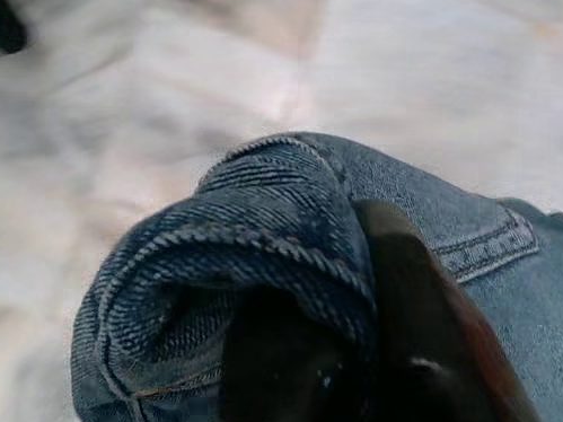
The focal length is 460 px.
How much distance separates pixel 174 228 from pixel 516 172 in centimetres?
67.9

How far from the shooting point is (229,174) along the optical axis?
3.04 inches

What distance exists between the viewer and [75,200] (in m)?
0.709

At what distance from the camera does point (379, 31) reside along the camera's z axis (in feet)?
2.411

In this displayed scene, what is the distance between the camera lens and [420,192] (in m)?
0.128

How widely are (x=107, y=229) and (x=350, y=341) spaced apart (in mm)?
696

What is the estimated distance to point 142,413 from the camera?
8.9cm

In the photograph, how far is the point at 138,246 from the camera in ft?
0.209

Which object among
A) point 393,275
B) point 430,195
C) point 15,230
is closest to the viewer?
point 393,275

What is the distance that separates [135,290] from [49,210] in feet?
2.409

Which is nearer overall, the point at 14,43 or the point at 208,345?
the point at 208,345

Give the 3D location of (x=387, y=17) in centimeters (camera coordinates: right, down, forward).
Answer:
(16.9, -30.9, 74.2)

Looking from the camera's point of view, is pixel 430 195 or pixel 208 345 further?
pixel 430 195

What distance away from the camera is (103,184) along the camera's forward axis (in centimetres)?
71.1

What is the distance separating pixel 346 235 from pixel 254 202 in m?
0.014

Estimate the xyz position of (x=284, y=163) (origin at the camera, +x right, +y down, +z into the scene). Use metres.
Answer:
(0.001, -0.008, 0.079)

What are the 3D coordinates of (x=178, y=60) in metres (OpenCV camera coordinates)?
(-0.169, -0.247, 0.745)

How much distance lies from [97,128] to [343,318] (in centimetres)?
75.5

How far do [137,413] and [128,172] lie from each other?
66.6cm

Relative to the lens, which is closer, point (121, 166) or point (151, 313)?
point (151, 313)

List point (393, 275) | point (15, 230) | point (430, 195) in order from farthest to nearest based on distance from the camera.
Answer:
point (15, 230), point (430, 195), point (393, 275)

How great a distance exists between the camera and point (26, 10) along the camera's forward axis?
31.07 inches

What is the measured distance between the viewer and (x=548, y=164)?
648mm
